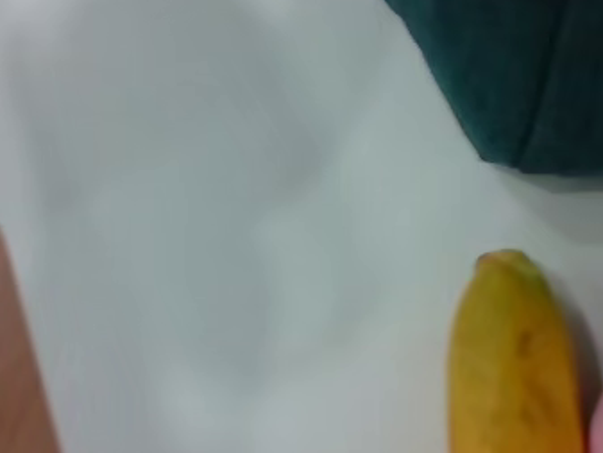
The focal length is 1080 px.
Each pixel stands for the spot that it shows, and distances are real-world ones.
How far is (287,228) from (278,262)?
12mm

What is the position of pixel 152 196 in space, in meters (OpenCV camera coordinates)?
(-0.049, -0.010, 0.360)

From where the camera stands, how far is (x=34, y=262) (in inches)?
14.42

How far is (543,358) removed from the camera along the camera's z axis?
0.26 metres

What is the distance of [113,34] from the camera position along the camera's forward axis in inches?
15.12

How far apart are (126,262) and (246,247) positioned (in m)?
0.04

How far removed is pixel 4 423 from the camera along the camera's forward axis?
4.275 ft

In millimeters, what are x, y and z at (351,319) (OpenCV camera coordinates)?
(15, 28, 318)

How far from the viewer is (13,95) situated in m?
0.39

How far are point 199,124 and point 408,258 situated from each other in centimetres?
9.0

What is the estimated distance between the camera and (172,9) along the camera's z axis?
379 millimetres

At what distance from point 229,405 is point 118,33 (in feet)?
0.47

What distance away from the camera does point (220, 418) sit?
32.3cm

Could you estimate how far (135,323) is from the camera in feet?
1.13

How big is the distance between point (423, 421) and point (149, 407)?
0.281 ft

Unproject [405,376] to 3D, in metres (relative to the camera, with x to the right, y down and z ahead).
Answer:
(0.030, 0.043, 0.308)

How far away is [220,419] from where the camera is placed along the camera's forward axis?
322mm
